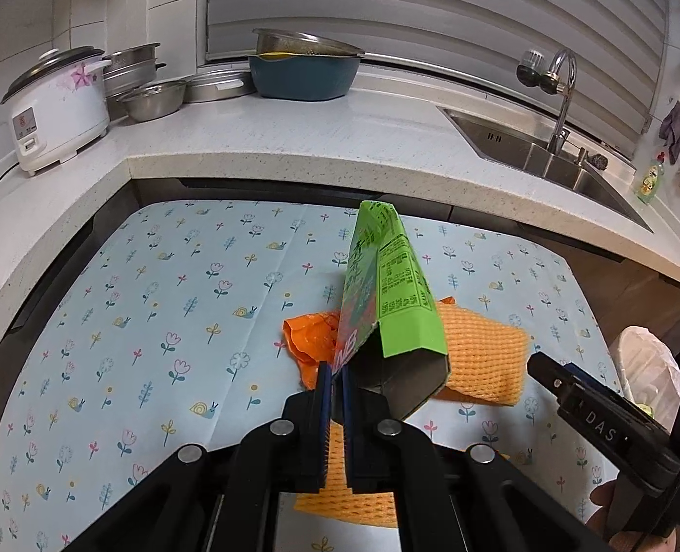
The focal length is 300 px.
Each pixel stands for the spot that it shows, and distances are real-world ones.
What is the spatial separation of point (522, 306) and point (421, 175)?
0.669 feet

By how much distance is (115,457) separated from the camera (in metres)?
0.15

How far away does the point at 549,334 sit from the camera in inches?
10.63

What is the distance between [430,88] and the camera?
29.04 inches

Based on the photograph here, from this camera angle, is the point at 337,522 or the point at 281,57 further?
the point at 281,57

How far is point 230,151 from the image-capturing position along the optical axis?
0.36 meters

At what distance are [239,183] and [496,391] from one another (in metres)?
0.39

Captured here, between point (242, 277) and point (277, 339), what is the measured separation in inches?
3.40

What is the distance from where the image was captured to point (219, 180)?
0.39 m

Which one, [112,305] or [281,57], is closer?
[112,305]

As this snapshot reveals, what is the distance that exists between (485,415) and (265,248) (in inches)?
10.95

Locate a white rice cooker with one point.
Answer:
[55,108]

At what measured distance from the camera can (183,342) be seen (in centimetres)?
23.5

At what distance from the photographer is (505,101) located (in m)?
0.73

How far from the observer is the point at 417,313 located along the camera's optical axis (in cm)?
9.4

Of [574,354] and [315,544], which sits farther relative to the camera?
[574,354]

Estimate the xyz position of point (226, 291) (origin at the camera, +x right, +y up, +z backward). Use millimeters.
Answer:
(-112, -14, -282)

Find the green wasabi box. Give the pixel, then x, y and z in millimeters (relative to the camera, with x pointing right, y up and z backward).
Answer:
[391,296], at (19, -7, -109)

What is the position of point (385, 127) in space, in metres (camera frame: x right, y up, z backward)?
(0.081, 0.266, -0.486)
